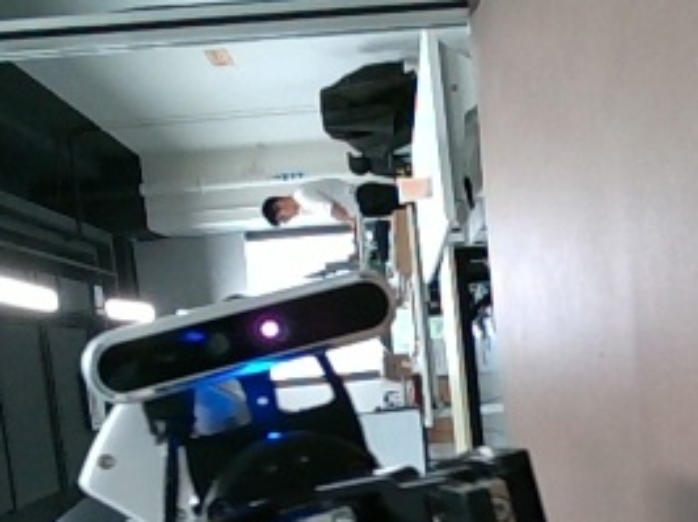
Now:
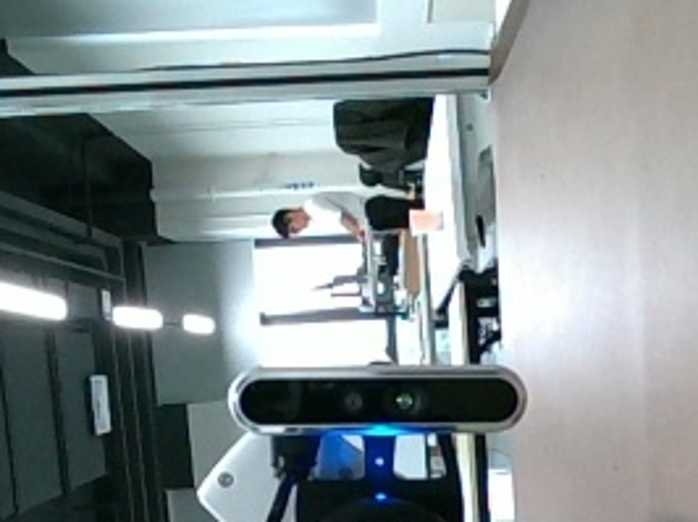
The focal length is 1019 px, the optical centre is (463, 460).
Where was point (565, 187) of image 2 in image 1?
[544, 89]
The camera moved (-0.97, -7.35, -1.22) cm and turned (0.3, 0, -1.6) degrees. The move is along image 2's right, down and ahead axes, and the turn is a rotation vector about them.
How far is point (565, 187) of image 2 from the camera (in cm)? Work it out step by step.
Match in image 1: (544, 89)
Lens distortion: small
Corrected for the turn = (544, 89) rotated by (-0.3, 0, 1.6) degrees = (554, 97)
Disparity in y = 97 − 187 = -90 px
Pixels from centre = 97 − 460 = -363 px
Depth = (focal length × move down − pixels from centre × move ahead) ÷ disparity = (1019 × (-7.35) − (-363) × (-1.22)) ÷ (-90) = (-7489.65 − 442.86) ÷ (-90) = -7932.51 ÷ (-90) = 88.1 cm
